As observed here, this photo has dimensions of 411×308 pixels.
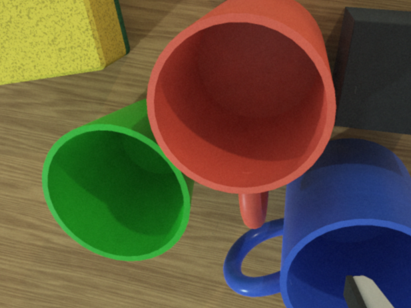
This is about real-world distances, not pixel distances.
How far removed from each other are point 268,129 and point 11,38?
14.4cm

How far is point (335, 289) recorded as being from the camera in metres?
0.244

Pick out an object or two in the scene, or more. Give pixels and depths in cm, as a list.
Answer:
- block (399, 70): 19.4 cm
- cup (117, 188): 26.8 cm
- mug (244, 99): 25.8 cm

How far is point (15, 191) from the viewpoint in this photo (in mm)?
325

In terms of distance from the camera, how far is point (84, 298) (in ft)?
1.170

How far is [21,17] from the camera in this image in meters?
0.226

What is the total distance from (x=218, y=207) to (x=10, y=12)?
0.552 ft

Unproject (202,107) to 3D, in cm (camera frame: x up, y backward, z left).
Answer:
(2.5, -23.9, 0.2)

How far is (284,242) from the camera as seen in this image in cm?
21.7

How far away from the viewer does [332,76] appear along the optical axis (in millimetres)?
246

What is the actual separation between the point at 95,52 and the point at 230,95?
7.9 cm

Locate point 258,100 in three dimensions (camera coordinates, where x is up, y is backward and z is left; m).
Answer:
(0.031, -0.257, -0.030)

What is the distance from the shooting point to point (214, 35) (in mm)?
246

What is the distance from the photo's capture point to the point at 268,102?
256mm

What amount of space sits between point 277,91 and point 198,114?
0.169ft
